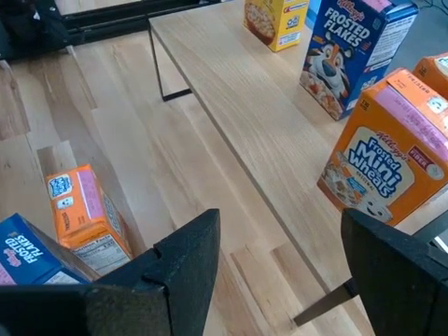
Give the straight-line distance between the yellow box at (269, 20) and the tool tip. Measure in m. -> 0.321 m in a straight line.
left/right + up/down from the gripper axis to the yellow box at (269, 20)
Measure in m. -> Go 0.005 m to the right and 0.095 m up.
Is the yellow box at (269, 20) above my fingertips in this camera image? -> Yes.
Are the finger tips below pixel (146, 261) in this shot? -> No.
